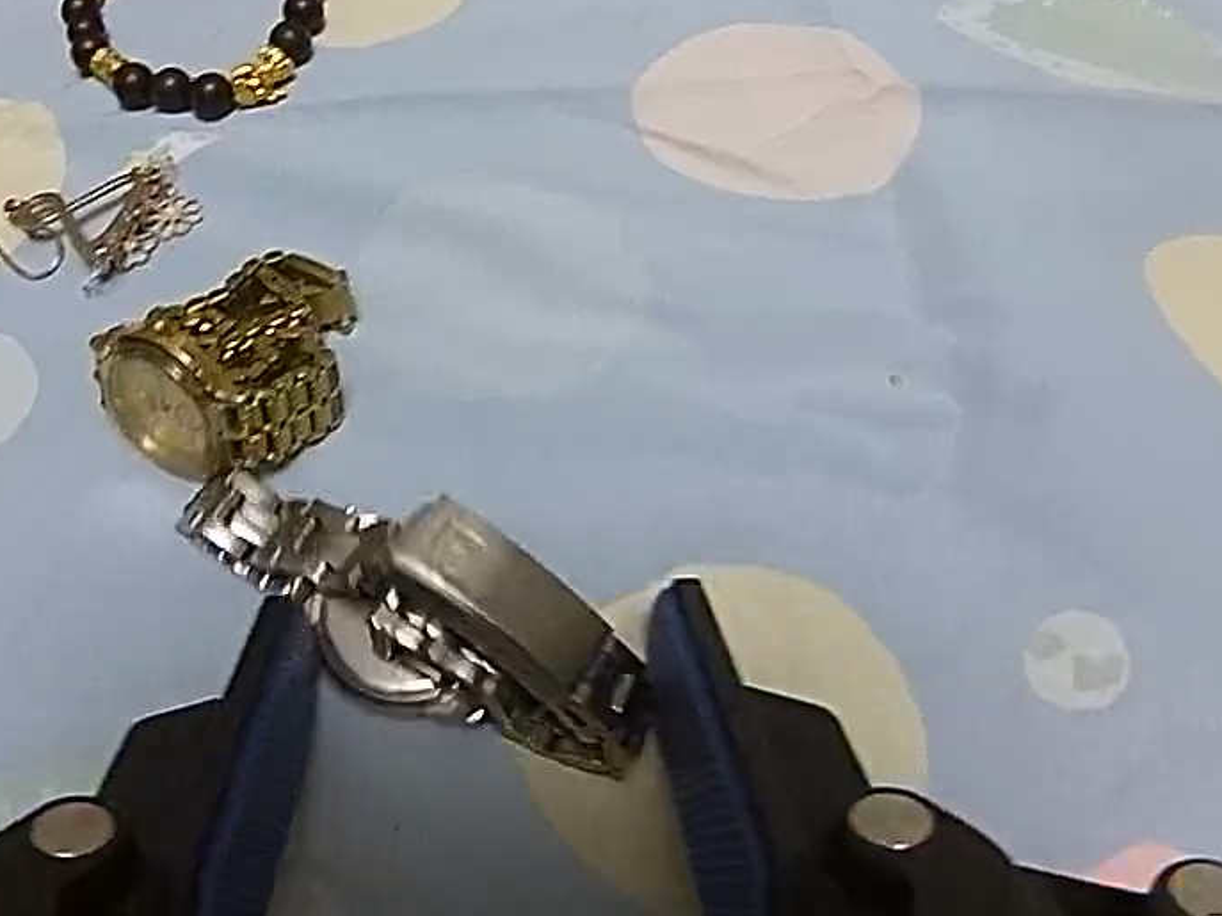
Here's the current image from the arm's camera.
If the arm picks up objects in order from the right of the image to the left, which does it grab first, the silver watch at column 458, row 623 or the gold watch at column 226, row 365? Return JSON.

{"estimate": "the silver watch"}

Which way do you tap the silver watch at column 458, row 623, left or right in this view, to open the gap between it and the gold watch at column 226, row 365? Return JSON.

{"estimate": "right"}

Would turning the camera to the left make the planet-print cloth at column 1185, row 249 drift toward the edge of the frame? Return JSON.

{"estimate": "yes"}

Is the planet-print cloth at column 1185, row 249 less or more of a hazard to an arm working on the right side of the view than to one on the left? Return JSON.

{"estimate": "more"}

